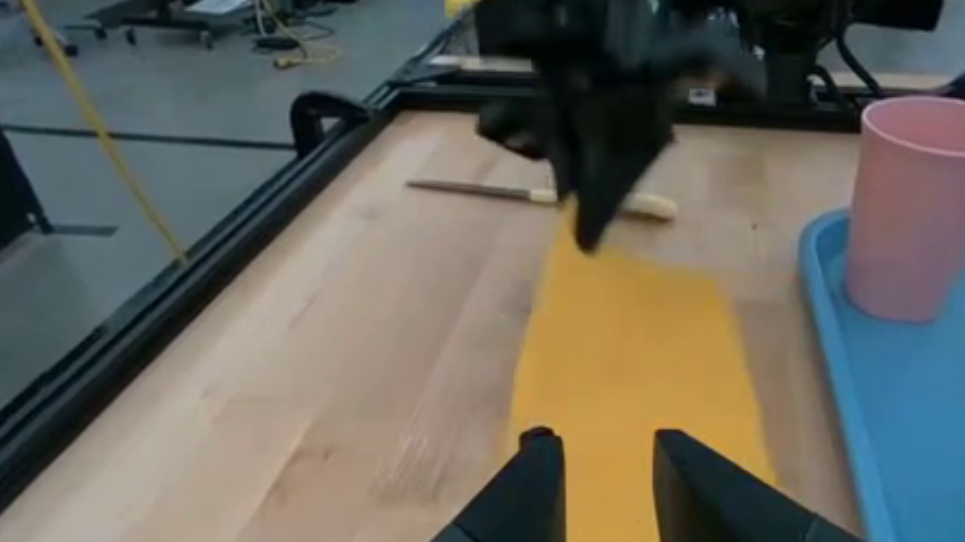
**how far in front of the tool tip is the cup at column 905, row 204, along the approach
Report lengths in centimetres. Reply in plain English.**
The approach-axis offset between the TCP and the cup at column 905, row 204 is 26.2 cm.

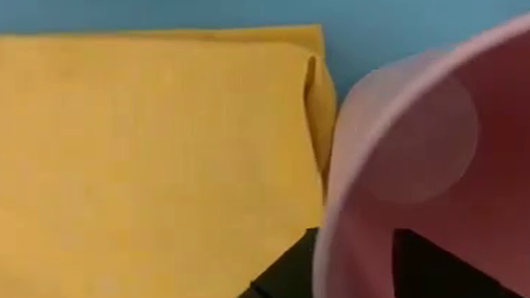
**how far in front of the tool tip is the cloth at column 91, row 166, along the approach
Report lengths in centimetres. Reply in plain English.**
The approach-axis offset between the TCP and the cloth at column 91, row 166 is 7.8 cm.

